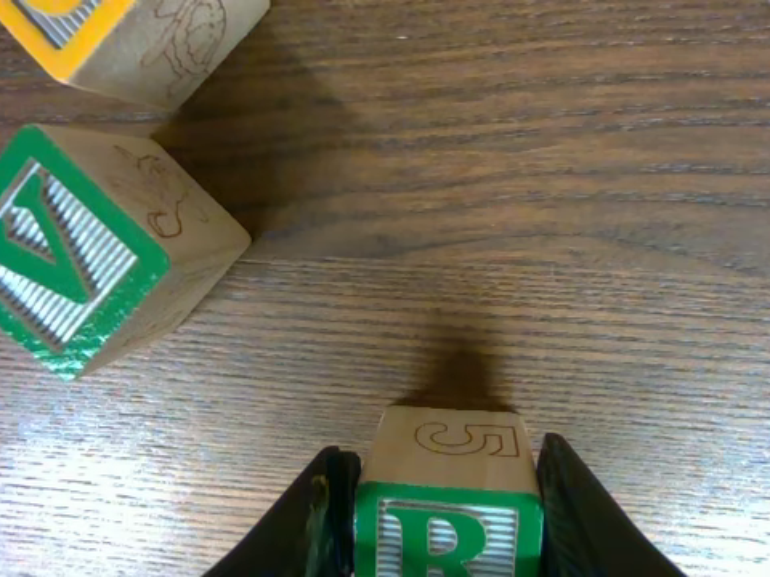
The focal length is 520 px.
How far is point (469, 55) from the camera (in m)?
0.099
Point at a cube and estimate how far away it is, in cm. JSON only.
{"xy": [87, 246], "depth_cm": 8.0}
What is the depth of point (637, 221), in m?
0.102
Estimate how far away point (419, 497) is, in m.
0.077
